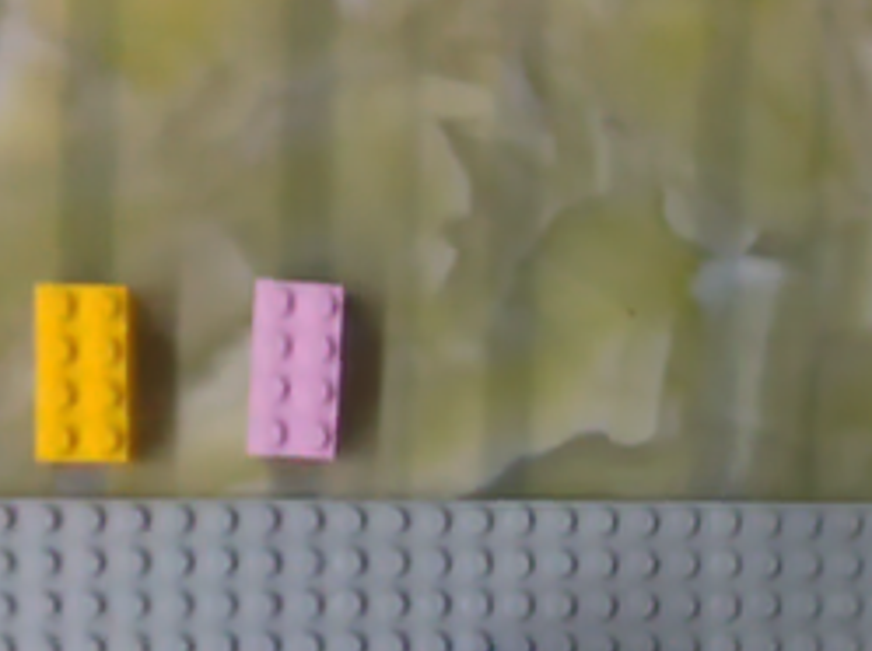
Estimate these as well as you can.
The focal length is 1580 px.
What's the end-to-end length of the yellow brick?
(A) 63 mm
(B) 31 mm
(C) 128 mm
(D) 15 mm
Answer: (B)
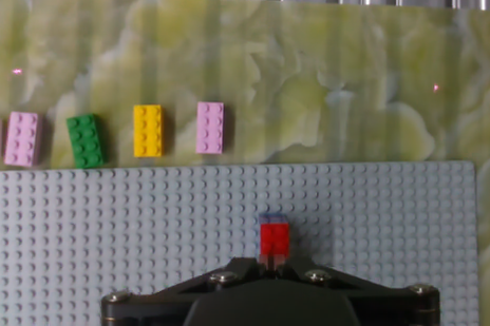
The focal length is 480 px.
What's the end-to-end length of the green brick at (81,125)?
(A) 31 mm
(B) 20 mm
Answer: (A)
